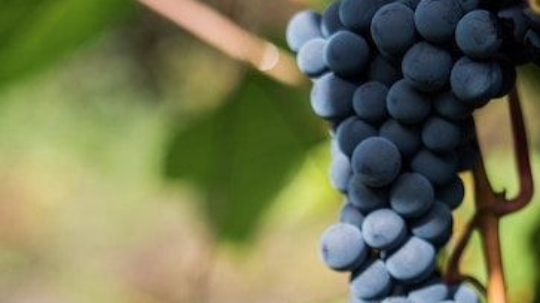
For the dark blue grape at pixel column 393, row 28, the width is 14mm.
